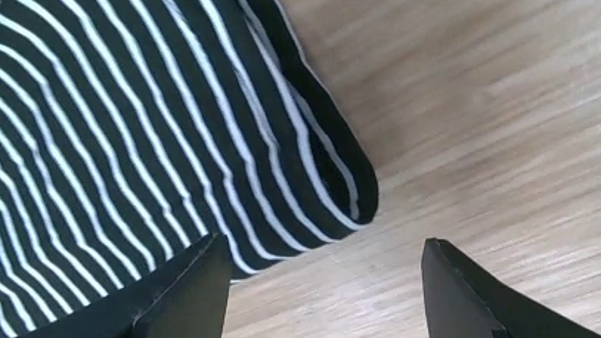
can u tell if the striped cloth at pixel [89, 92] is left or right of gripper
left
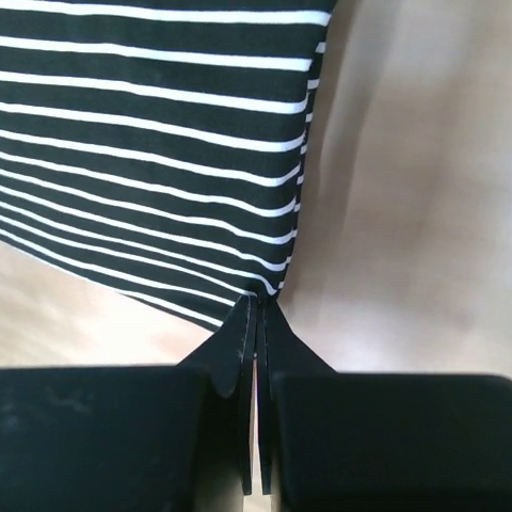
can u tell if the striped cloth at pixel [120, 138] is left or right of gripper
left
